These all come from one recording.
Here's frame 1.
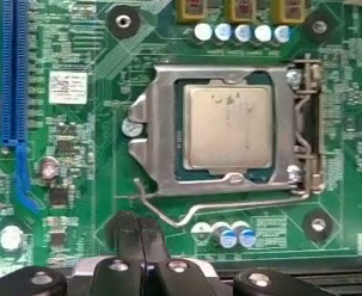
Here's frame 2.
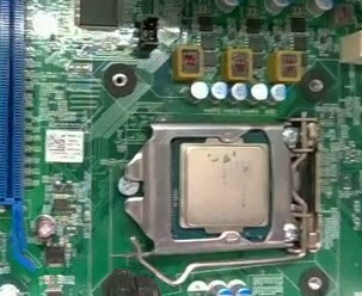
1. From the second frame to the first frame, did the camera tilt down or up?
Down
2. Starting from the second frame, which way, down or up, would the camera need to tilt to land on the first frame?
Down
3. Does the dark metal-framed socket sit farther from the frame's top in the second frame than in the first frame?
Yes
